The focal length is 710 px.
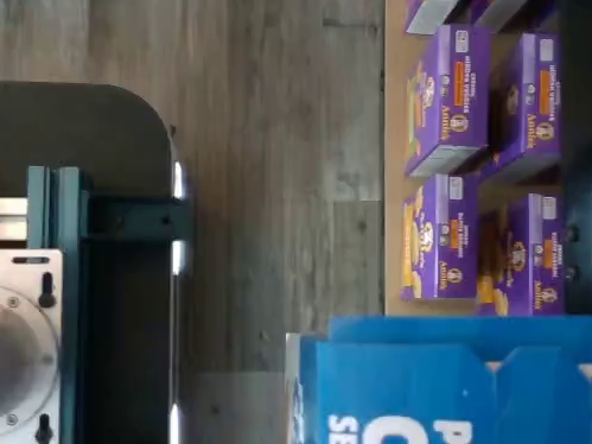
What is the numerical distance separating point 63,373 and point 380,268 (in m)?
0.54

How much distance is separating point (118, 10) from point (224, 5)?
15.5 cm

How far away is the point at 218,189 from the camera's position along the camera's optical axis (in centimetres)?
104.8

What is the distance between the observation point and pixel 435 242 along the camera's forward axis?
2.571ft

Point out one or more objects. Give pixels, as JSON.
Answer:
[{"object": "box", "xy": [492, 426]}]

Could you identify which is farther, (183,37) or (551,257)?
(183,37)

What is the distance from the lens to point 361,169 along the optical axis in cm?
106.2

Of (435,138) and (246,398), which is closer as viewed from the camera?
(435,138)

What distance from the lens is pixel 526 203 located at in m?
0.81

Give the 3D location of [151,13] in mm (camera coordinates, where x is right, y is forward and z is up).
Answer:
(-211, 1076, 304)

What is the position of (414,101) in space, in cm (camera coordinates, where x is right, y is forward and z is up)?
(15.4, 92.8, 15.6)

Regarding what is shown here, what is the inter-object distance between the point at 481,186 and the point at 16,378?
645 mm

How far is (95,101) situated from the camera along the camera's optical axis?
0.71 metres

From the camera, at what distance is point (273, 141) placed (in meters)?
1.06

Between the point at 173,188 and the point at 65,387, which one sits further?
the point at 173,188

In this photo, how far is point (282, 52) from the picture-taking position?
3.537ft

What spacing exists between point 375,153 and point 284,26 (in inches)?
9.18

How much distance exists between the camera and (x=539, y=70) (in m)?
0.81
